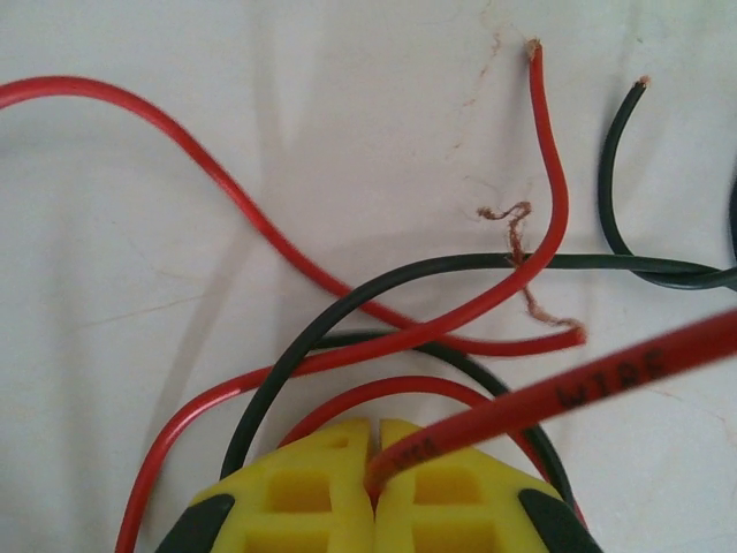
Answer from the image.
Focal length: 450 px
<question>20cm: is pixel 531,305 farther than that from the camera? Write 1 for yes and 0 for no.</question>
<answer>0</answer>
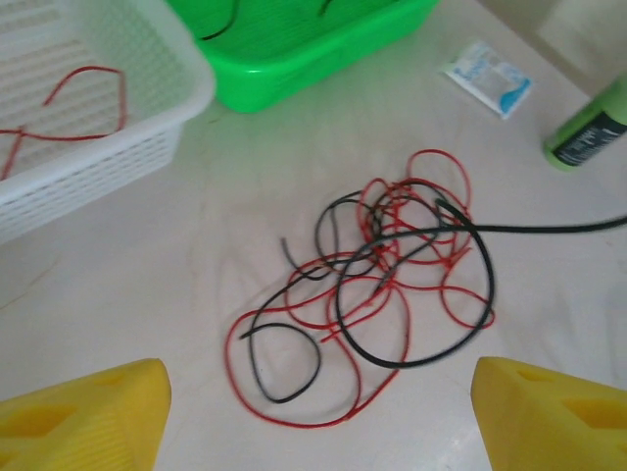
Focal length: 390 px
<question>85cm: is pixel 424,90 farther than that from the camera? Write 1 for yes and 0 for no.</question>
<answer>0</answer>
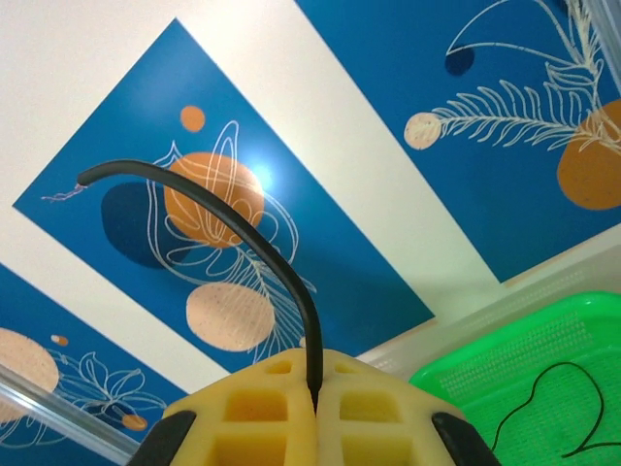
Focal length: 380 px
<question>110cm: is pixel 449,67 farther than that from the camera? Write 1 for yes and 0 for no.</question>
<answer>0</answer>
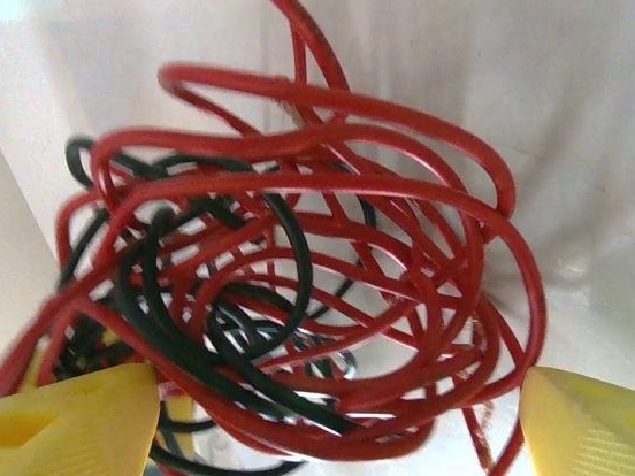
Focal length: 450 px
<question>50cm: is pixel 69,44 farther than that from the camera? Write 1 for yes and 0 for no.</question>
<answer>0</answer>
